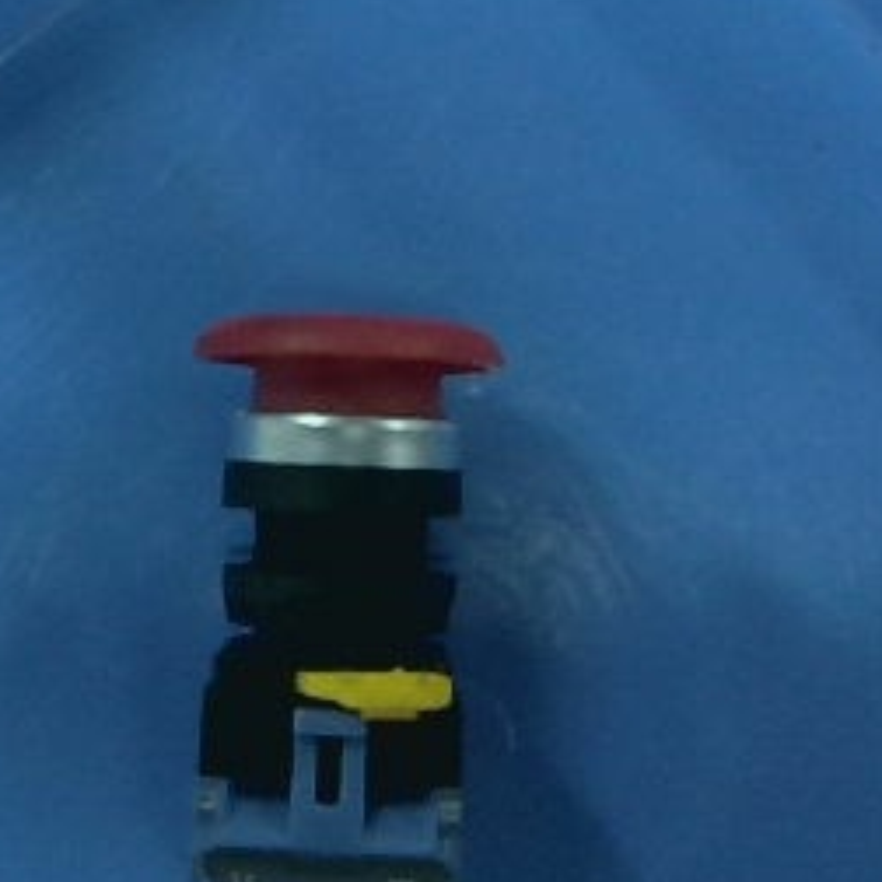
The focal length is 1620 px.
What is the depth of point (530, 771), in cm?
21.2
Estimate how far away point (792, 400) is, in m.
0.217
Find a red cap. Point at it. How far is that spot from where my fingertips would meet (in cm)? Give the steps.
Where the fingertips would meet: at (440, 784), depth ~ 16.0 cm
Red cap: at (323, 362), depth ~ 19.0 cm
Forward = object depth - fingertip depth = 19.0 - 16.0 = 3.0 cm
Right of the fingertips ~ -1.1 cm
Down from the fingertips ~ -3.9 cm
Distance = sqrt(forward**2 + right**2 + down**2) = sqrt(3.0**2 + (-1.1)**2 + (-3.9)**2) = 5.0 cm
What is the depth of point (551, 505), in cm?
21.6
